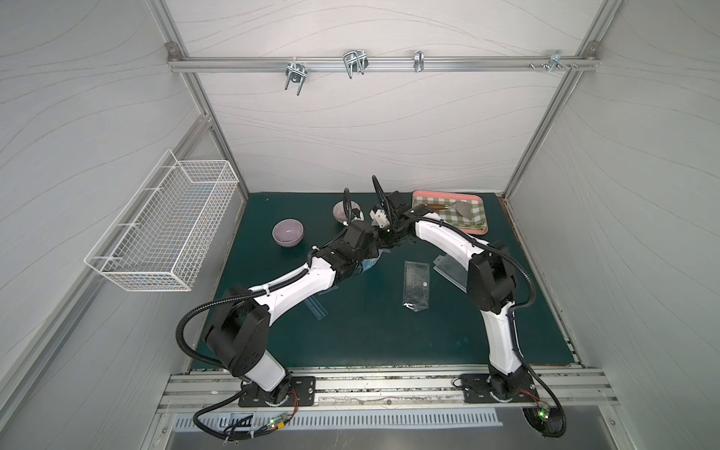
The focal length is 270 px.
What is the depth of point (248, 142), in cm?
105.3
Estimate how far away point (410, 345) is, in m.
0.840
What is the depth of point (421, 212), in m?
0.714
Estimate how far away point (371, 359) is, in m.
0.806
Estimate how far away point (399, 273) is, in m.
0.985
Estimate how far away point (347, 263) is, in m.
0.623
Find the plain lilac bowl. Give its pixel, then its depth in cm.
(288, 232), 107.0 cm
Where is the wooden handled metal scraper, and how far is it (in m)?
(464, 208), 1.175 m
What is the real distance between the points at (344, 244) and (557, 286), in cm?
80.7
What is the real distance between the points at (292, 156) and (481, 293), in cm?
87.2
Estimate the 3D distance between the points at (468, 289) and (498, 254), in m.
0.098
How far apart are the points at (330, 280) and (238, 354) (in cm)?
21.6
